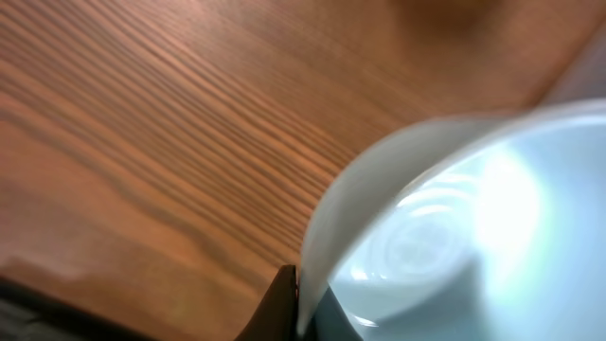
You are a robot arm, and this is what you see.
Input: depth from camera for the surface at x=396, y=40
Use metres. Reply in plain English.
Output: 0.200 metres, roughly.
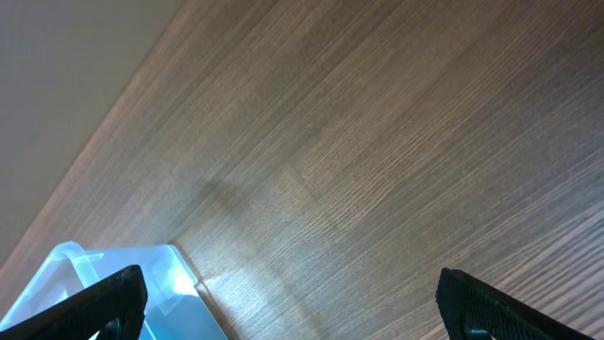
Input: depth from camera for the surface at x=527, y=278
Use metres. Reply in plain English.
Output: 0.262 metres, roughly.
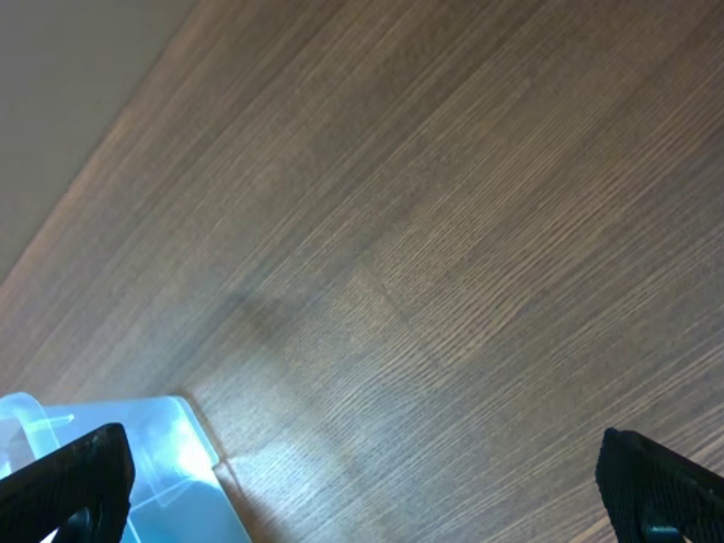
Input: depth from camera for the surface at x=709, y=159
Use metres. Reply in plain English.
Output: 0.272 metres, roughly.
